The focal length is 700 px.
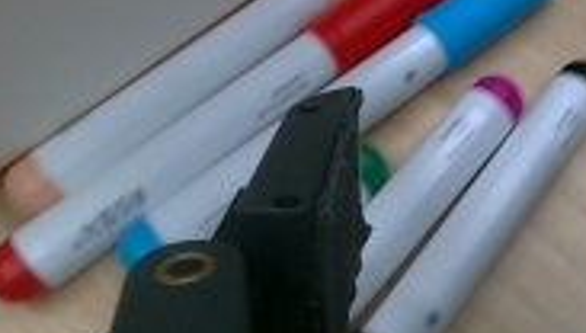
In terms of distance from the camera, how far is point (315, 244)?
0.243 feet

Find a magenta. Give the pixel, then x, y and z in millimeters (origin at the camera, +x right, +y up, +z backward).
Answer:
(462, 132), at (40, 8, -161)

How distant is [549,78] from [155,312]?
144 mm

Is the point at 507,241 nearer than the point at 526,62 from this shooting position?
Yes

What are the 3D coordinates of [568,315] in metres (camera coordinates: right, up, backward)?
(0.064, -0.035, -0.157)

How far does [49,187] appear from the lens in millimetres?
169

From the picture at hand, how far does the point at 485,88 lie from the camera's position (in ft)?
0.54

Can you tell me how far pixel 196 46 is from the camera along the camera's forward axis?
0.585ft

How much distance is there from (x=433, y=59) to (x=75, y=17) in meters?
0.08

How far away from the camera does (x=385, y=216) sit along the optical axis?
0.16 metres

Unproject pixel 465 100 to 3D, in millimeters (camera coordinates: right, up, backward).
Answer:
(42, 16, -165)

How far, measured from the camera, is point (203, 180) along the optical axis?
164 millimetres

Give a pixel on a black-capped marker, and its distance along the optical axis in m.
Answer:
(526, 148), 0.157 m

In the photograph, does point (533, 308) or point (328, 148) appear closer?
point (328, 148)

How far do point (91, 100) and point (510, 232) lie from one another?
0.10 metres

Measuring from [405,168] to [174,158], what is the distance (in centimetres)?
5.3

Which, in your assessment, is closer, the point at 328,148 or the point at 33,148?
the point at 328,148

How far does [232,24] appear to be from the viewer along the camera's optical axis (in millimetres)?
180

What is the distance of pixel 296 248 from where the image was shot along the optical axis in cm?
7.4
